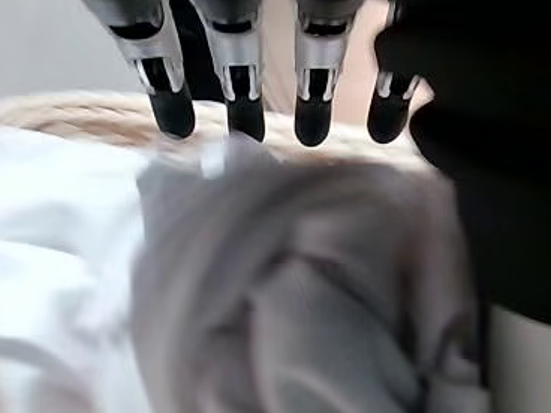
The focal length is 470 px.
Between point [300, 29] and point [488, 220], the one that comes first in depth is point [488, 220].
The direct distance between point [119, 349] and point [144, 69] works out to 7 cm.
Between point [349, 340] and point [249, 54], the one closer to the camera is point [349, 340].
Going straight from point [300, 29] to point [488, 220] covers 8 cm.
